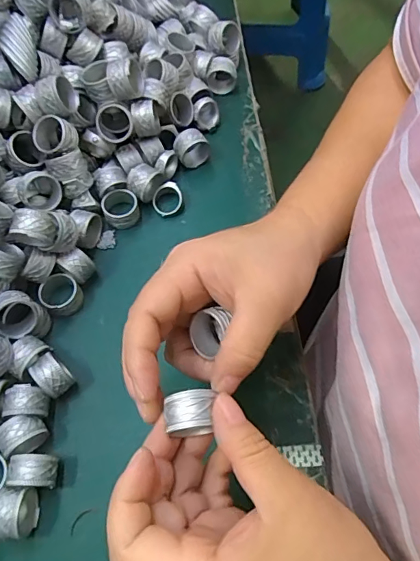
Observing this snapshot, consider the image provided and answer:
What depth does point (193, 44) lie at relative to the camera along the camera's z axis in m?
0.402

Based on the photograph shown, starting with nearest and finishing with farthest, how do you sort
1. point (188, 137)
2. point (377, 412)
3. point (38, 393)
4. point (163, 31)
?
point (377, 412) → point (38, 393) → point (188, 137) → point (163, 31)

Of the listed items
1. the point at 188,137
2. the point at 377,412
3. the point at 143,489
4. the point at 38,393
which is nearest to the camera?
the point at 143,489

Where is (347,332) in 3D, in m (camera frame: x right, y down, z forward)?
(0.075, 0.028, 0.244)

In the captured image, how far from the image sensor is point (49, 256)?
31.7 centimetres

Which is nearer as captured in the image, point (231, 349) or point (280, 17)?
point (231, 349)

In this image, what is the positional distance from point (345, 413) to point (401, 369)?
49mm

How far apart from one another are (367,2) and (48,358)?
4.956 feet

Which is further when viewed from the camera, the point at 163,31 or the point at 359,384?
the point at 163,31

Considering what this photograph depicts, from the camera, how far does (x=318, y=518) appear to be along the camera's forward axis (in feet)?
0.567

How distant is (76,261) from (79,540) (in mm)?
176

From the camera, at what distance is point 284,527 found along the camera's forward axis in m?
0.171

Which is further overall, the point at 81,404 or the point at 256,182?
the point at 256,182

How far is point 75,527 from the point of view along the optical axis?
267mm

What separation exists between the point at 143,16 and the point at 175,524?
1.311ft

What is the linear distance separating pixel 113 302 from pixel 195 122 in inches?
6.84

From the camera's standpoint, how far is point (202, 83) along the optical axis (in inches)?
15.37

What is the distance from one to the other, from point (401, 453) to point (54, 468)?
0.634 ft

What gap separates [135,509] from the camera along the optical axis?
178mm

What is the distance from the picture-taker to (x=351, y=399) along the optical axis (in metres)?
0.237

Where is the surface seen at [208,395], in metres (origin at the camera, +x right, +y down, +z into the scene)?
(-0.001, 0.054, 0.211)

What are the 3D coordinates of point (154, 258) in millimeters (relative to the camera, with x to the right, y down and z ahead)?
(-43, -16, 351)

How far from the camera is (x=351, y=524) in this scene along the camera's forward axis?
17.4 cm
